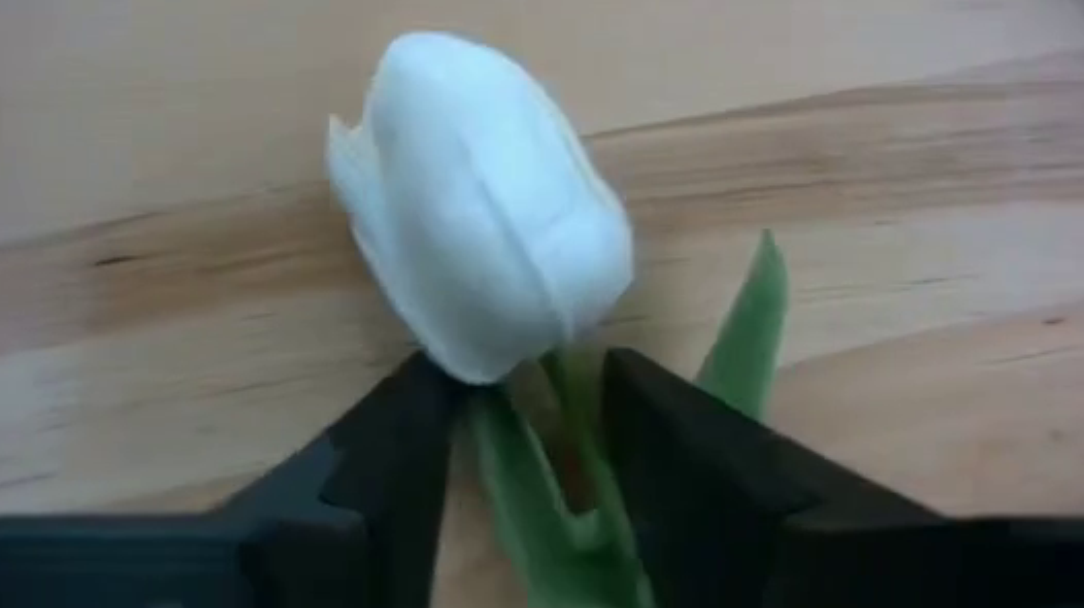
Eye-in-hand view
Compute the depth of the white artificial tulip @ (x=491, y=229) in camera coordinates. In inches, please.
Estimated at 3 in.
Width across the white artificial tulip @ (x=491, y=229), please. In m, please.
0.03 m or so.
